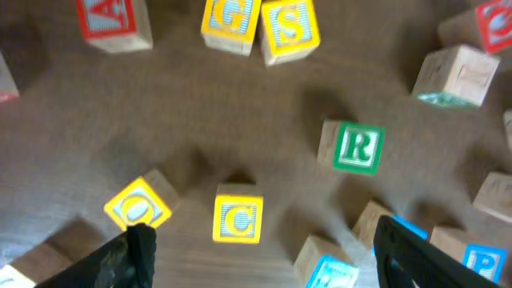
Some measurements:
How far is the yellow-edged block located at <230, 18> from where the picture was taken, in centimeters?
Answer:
14.9 centimeters.
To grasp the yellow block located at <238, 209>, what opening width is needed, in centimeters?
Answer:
3.0 centimeters.
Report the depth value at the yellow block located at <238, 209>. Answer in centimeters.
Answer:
16.2 centimeters.
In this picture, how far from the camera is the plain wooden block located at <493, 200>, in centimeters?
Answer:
19.2 centimeters.
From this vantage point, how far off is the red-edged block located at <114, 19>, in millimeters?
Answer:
145 millimeters.
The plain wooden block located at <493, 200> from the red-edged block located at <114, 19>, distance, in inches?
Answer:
11.2 inches.
